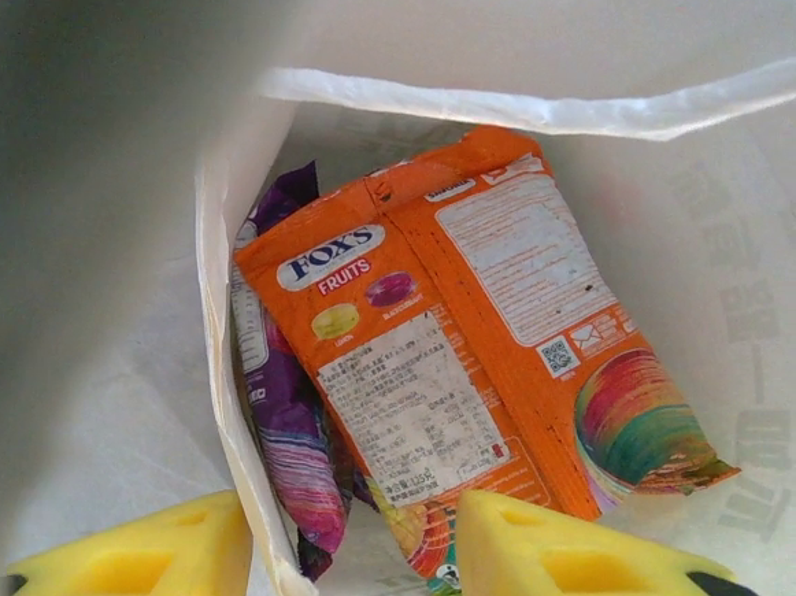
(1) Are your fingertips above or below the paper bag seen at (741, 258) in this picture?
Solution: The fingertips appear below the paper bag seen at (741, 258) in the picture.
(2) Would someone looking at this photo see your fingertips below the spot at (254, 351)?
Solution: Yes.
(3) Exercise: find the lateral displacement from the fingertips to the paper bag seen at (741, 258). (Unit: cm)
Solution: 13.4 centimeters to the right, roughly.
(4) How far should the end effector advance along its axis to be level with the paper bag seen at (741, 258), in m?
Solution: 0.104 meters ahead.
